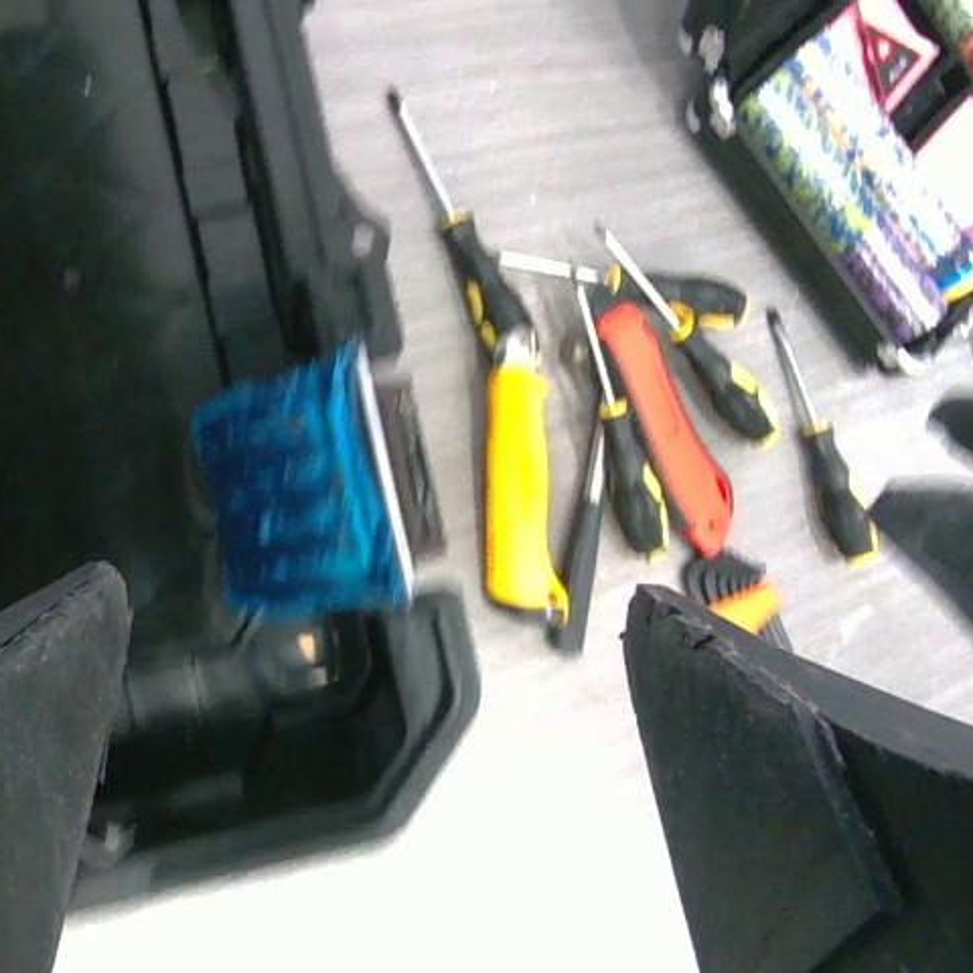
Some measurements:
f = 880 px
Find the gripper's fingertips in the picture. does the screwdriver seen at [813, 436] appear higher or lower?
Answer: In the picture, the screwdriver seen at [813, 436] appears higher than the gripper's fingertips.
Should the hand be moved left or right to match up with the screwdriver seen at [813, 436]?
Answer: That's right.
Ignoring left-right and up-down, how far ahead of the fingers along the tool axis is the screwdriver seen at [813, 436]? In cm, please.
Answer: About 27.0cm, forward only.
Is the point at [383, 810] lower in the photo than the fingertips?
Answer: Yes.
